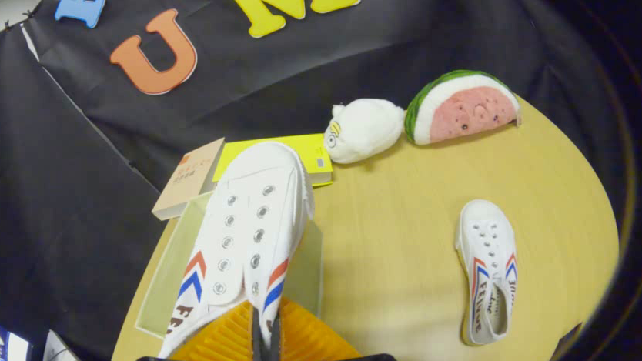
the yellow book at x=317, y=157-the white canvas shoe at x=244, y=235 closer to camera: The white canvas shoe
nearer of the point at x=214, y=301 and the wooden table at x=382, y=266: The point at x=214, y=301
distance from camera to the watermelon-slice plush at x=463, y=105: 427 mm
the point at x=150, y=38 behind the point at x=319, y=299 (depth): 203 mm
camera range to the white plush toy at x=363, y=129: 514 mm
